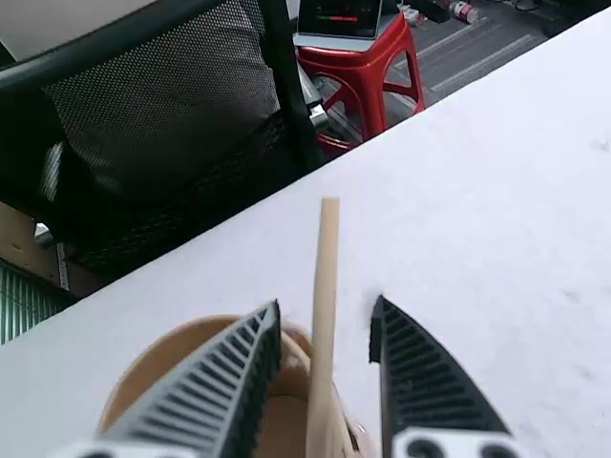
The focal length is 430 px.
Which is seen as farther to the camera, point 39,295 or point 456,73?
point 456,73

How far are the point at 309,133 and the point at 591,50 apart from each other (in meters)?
0.387

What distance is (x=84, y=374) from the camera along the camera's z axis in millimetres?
396

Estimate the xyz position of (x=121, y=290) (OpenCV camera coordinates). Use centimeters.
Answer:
(-18.9, 6.1, 44.2)

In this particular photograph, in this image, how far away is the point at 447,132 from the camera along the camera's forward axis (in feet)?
1.407

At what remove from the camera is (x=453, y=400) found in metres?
0.088

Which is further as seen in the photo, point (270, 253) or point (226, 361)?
point (270, 253)

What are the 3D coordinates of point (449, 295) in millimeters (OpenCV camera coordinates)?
(109, 49, 332)

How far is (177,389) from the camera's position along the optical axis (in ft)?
0.300

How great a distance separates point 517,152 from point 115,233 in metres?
0.612

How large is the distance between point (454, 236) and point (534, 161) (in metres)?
0.101

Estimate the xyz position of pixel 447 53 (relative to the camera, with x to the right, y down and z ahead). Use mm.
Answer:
(548, -693, 1691)

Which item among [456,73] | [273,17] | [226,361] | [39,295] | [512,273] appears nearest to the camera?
[226,361]

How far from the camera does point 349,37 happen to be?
1.221m

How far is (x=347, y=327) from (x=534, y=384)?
5.21 inches

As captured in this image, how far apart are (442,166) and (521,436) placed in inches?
9.22

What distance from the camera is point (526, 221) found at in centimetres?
34.8

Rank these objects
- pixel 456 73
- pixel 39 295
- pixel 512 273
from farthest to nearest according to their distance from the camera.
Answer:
1. pixel 456 73
2. pixel 39 295
3. pixel 512 273

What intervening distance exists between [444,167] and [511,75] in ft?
0.448

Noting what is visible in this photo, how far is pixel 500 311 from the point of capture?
0.313m

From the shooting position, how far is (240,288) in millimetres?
396

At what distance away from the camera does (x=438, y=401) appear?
8.8cm

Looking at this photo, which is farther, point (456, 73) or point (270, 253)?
point (456, 73)
